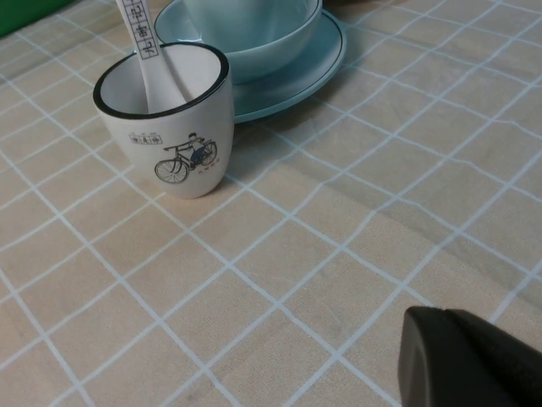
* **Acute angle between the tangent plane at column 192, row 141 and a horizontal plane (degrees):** 83
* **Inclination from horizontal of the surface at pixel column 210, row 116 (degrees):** 85
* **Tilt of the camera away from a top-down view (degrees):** 45
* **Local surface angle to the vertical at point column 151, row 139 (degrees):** 5
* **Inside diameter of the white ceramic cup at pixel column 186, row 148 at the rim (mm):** 69
